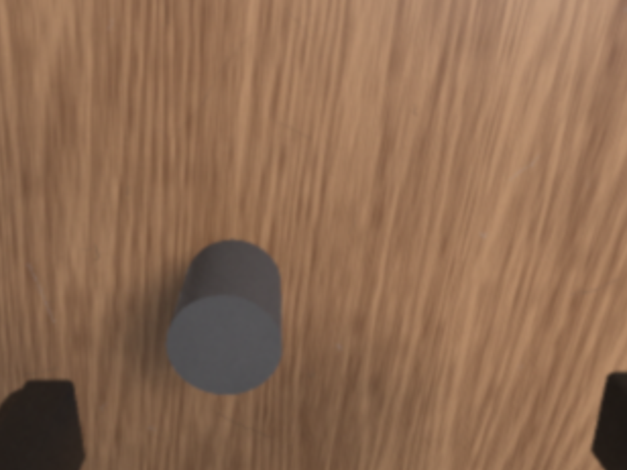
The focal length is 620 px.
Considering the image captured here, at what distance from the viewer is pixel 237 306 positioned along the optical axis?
132mm

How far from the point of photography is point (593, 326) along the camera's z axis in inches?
6.95

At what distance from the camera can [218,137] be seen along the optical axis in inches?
5.92

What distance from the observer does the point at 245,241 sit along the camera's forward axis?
0.161m

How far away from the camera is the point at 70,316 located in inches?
6.54

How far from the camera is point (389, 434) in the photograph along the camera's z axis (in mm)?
187

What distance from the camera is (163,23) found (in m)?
0.140

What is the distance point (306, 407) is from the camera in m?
0.182

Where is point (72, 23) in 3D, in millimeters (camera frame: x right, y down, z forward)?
(-55, -49, 138)

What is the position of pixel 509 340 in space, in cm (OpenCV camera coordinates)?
(5.5, 3.0, 17.7)
